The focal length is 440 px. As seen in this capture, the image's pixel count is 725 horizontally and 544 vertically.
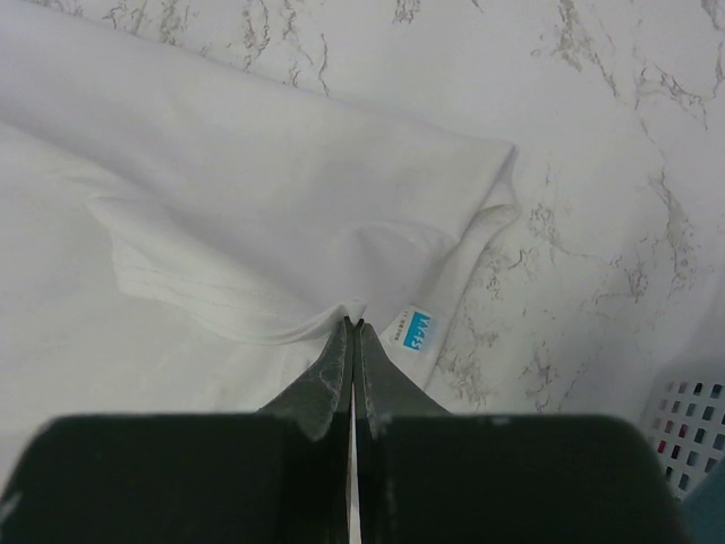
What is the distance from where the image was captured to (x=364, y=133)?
0.266 m

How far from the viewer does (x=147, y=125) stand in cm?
26.3

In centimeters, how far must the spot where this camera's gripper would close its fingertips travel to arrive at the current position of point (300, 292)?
10.3

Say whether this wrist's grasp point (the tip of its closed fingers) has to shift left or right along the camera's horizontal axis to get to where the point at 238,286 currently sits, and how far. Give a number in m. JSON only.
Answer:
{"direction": "left", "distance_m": 0.064}

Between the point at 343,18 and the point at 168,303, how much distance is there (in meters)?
0.203

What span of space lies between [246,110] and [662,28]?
268 millimetres

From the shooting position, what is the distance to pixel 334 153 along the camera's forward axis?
264 millimetres

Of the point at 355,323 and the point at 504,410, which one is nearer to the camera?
the point at 355,323

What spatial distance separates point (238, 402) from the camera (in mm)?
247

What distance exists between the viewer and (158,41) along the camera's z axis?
26.9 cm

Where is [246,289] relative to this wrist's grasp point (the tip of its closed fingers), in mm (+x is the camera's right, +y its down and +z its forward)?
(-60, -12, 90)

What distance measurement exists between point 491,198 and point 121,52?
241mm

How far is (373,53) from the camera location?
272mm

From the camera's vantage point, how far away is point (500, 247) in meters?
0.262

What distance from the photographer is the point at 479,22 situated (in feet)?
0.908

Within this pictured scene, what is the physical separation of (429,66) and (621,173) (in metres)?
0.135

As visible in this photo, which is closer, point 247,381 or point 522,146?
point 247,381

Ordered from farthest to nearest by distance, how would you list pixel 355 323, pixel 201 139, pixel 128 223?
pixel 201 139 → pixel 128 223 → pixel 355 323

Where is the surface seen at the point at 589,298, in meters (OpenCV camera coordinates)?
(0.135, 0.015, 0.260)

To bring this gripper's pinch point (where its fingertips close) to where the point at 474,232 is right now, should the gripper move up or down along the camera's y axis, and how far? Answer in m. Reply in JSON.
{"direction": "up", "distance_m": 0.044}

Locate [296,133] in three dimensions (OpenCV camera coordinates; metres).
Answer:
(-0.039, -0.084, 0.265)

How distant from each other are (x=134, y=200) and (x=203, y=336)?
3.44 inches

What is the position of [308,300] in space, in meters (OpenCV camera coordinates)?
(-0.029, 0.015, 0.246)

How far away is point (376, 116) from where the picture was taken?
268 mm

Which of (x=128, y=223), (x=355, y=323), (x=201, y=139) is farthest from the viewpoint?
(x=201, y=139)

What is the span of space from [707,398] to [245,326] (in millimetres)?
226

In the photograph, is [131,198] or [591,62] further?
[591,62]
